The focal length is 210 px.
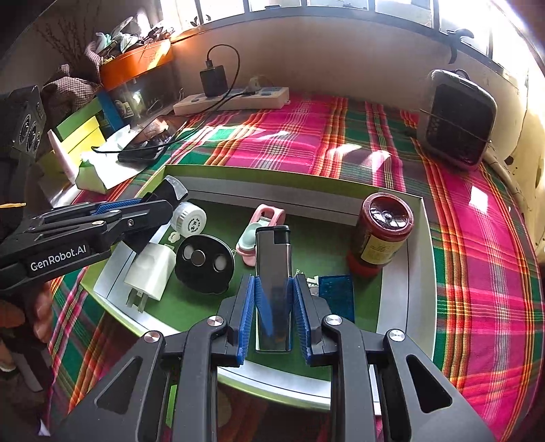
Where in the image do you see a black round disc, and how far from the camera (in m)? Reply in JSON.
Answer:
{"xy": [205, 265], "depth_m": 0.136}

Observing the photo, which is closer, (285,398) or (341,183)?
(285,398)

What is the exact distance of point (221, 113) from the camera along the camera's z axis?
1.174 feet

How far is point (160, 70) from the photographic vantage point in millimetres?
402

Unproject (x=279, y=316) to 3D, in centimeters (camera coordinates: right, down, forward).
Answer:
(0.5, 4.8, 10.6)

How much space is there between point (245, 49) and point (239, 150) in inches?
13.67

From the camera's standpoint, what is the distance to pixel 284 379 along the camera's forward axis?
0.10m

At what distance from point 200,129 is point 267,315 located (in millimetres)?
327

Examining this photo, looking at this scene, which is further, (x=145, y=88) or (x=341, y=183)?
(x=145, y=88)

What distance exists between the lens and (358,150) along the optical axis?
0.23 metres

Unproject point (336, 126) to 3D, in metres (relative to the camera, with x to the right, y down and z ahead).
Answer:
(0.100, -0.155, 0.282)

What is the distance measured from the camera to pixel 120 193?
23.8 centimetres

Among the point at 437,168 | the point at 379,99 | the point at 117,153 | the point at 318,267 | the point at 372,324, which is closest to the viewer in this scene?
the point at 372,324

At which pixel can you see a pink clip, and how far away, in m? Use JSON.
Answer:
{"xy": [246, 240], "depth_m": 0.139}

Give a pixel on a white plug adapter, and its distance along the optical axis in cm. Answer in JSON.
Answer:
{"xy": [152, 275], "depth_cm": 13.1}

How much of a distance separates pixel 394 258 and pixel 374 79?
0.40 meters

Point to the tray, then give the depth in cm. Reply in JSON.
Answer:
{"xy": [422, 272], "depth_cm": 11.0}

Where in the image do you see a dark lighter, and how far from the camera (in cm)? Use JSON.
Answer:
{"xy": [273, 289], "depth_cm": 11.5}

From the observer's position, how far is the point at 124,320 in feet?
0.36

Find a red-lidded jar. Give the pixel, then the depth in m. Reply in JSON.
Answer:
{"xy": [383, 235], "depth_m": 0.094}

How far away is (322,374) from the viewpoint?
0.331 feet

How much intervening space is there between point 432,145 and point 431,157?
0.02 m

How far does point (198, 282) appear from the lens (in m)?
0.14
